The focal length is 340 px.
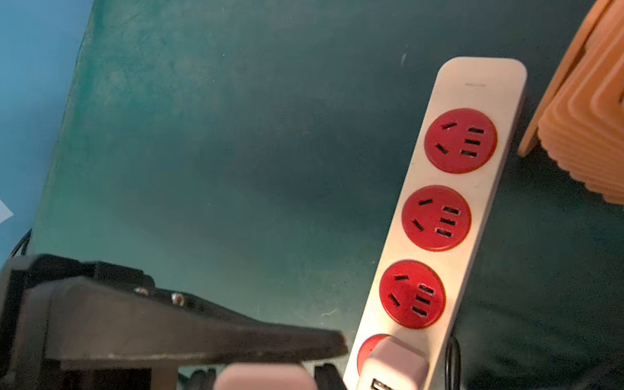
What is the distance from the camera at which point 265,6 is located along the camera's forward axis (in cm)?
34.6

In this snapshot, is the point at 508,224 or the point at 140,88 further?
the point at 140,88

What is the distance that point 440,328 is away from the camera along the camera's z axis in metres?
0.20

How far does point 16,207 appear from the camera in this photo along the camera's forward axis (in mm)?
524

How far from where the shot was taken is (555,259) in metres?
0.21

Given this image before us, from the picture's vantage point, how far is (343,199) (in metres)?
0.27

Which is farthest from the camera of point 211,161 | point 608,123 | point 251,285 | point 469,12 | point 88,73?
point 88,73

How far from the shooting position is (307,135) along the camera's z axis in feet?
0.98

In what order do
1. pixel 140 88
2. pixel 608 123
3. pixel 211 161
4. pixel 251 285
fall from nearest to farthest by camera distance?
pixel 608 123 → pixel 251 285 → pixel 211 161 → pixel 140 88

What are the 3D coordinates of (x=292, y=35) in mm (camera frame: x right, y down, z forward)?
(-21, -138, 324)

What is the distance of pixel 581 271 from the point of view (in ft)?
0.69

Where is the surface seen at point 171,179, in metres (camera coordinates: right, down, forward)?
(-0.162, -0.017, 0.367)

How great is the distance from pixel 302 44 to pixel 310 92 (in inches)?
1.84

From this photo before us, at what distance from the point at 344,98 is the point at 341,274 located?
0.13m

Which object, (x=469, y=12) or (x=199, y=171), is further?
(x=199, y=171)

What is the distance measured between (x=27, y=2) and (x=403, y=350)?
0.68m

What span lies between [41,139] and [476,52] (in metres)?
0.64

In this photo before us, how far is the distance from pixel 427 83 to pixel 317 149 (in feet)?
0.29

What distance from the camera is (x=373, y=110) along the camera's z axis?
27.6 centimetres

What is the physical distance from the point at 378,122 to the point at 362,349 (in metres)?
0.15

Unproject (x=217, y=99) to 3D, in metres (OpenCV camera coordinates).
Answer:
(-0.102, -0.095, 0.354)

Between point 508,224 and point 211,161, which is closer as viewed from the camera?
point 508,224

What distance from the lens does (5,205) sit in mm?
508
